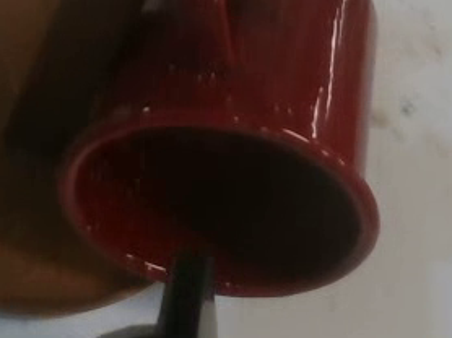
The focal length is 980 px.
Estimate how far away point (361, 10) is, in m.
0.323
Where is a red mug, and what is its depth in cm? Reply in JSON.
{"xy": [223, 148], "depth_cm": 37.1}
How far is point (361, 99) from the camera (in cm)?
30.7
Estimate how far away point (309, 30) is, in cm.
29.6
